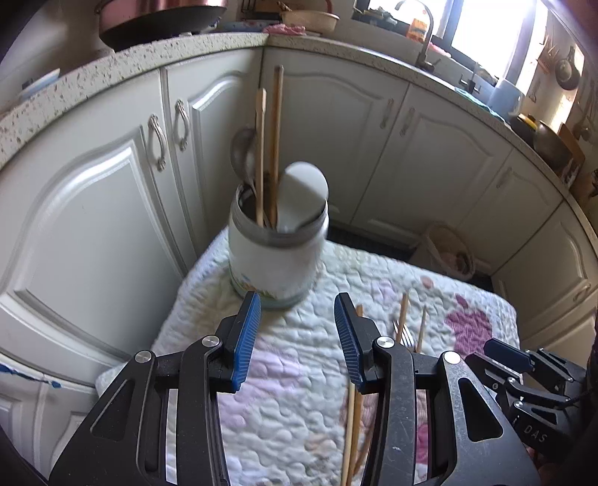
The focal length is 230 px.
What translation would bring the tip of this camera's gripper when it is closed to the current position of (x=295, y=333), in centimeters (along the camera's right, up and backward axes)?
(0.0, -6.6, -11.9)

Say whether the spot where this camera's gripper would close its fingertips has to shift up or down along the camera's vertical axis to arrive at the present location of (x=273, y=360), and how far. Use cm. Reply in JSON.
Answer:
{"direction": "down", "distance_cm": 9.0}

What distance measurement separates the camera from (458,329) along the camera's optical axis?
275mm

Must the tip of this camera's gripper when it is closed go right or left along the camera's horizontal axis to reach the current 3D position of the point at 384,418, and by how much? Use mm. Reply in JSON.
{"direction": "right", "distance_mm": 25}

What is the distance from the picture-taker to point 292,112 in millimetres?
686

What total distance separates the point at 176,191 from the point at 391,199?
759 millimetres

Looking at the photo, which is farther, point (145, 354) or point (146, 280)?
point (146, 280)

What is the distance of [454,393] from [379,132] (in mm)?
776

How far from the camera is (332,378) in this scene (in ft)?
0.73

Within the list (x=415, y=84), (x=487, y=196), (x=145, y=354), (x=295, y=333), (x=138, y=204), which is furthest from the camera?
(x=487, y=196)

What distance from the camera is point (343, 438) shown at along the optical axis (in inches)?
7.00

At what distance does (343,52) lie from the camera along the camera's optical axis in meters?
0.47

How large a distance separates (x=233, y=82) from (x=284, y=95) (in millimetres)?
224

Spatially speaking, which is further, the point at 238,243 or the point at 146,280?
the point at 146,280

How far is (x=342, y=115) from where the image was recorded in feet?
2.14

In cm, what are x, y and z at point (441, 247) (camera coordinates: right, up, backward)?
(63.0, -1.1, -85.5)

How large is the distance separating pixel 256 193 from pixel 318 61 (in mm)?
600

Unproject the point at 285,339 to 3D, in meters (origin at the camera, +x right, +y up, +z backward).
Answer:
(-0.011, -0.106, -0.245)

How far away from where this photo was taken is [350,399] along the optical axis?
8.09 inches

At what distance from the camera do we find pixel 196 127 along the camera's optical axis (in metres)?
0.41

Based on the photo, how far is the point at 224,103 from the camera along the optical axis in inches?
19.03

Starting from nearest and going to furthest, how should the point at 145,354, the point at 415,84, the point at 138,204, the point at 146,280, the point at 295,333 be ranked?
the point at 145,354
the point at 295,333
the point at 138,204
the point at 146,280
the point at 415,84

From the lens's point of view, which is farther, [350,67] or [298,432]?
[350,67]

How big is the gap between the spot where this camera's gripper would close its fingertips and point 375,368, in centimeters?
6.7

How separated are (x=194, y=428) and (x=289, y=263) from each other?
0.16m

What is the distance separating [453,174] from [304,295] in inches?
30.09

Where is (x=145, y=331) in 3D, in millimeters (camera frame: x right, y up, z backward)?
(-343, -196, -418)
